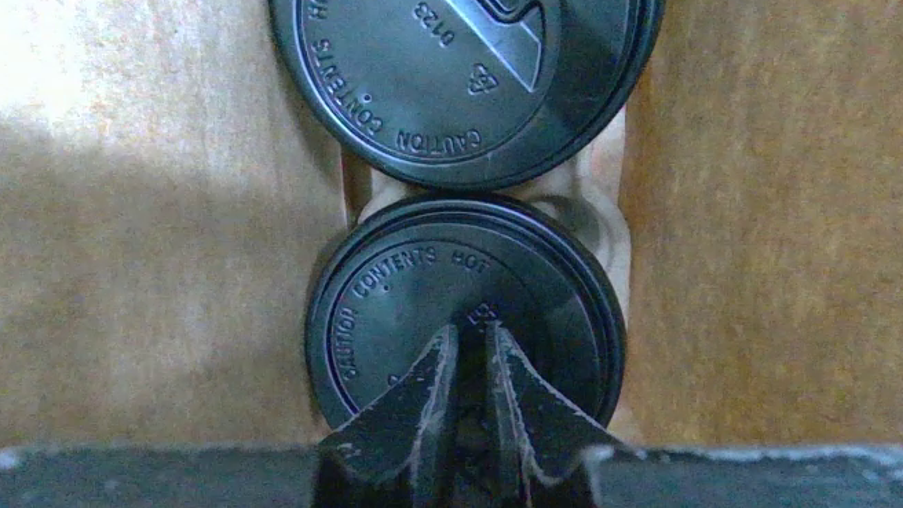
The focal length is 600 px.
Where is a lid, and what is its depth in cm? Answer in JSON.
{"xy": [463, 260], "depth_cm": 14.9}
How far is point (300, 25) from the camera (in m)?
0.14
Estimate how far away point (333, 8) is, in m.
0.14
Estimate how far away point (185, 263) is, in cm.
12.9
